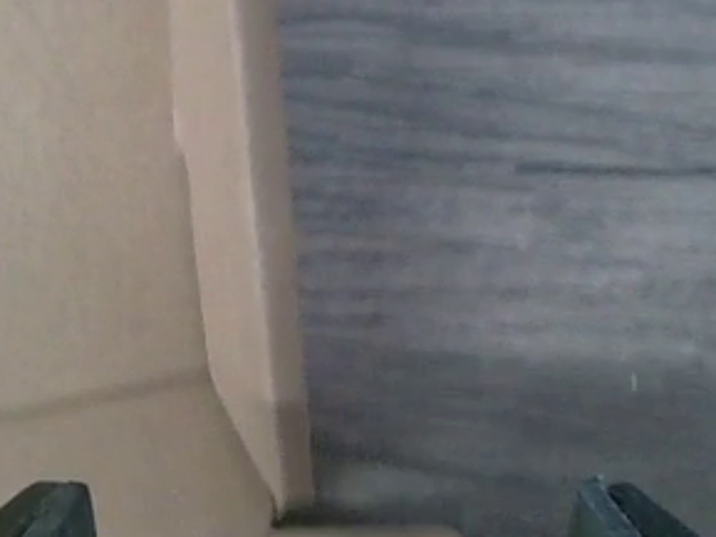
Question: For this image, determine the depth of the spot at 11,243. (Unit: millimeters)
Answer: 142

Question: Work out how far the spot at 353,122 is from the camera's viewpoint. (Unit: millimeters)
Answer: 180

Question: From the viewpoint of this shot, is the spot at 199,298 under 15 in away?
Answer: yes

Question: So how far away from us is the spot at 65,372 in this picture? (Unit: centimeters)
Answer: 15.8

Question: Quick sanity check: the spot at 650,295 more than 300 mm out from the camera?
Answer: no

